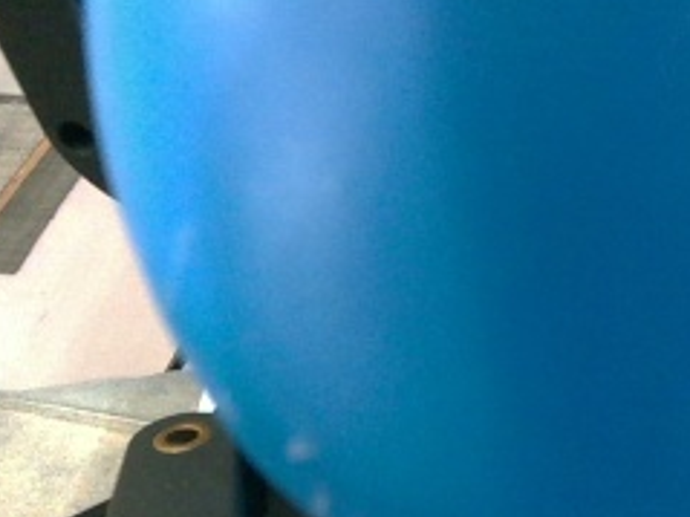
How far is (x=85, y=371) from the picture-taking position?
3.671 feet

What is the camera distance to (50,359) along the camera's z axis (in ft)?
3.734

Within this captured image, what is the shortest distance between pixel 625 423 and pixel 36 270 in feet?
4.546

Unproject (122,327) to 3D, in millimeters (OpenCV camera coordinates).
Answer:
(-392, 126, 1186)

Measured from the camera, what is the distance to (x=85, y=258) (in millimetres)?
1314

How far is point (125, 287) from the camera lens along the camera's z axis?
1256 millimetres

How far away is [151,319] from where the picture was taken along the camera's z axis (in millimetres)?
1199

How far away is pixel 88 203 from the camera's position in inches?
56.57

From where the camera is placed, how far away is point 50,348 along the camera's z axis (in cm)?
115.5

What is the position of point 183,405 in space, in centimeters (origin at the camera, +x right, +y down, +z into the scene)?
(-9.8, 9.2, 40.2)

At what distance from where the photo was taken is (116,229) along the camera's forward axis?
137.5 centimetres

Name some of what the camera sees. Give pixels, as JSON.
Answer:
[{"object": "blue bottle", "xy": [575, 235]}]
